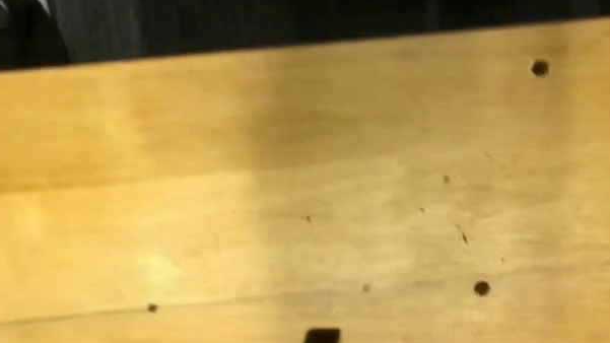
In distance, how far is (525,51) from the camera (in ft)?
1.36

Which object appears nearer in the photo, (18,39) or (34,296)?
(34,296)

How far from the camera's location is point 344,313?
448 millimetres

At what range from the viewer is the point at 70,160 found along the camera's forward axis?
0.45 metres

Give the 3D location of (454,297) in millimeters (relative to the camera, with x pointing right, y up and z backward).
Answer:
(90, -76, -440)

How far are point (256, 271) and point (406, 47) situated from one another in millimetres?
157

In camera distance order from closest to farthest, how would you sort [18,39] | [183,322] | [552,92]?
[552,92], [183,322], [18,39]

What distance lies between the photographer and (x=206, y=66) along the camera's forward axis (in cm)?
43.2

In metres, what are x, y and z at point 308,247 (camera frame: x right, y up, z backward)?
(0.002, -0.045, -0.443)

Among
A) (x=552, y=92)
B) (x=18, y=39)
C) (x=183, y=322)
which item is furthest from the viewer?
(x=18, y=39)

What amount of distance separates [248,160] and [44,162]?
11.5 cm

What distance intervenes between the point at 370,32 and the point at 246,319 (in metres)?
0.96

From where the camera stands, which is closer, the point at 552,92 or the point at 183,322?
the point at 552,92

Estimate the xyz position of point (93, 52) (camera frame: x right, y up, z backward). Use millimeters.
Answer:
(-360, 203, -1386)

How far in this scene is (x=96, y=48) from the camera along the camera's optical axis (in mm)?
1384

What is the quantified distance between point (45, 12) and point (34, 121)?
984 mm

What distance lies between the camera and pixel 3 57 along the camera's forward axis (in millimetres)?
1328

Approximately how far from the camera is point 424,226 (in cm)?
43.5

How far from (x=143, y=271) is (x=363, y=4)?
3.159ft

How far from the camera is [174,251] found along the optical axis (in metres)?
0.45

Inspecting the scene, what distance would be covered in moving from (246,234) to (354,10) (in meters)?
0.95

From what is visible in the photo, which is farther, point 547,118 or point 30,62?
point 30,62

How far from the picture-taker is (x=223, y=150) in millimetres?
439
